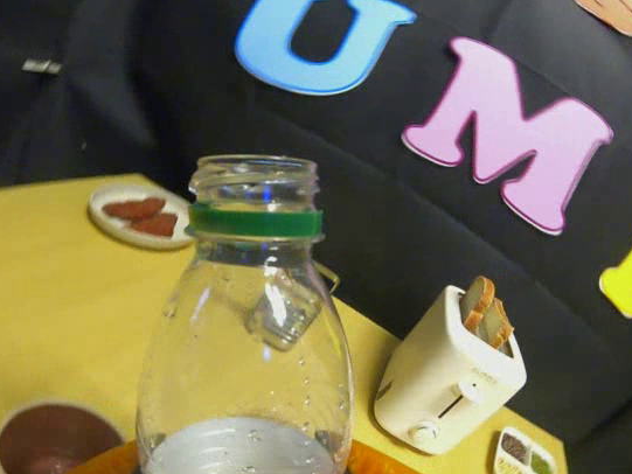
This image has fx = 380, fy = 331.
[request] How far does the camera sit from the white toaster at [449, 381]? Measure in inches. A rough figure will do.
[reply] about 13 in
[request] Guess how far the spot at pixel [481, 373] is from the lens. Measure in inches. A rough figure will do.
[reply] about 13 in
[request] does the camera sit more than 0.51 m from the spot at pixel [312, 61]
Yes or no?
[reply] yes
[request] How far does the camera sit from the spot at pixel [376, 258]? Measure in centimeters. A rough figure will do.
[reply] about 70 cm
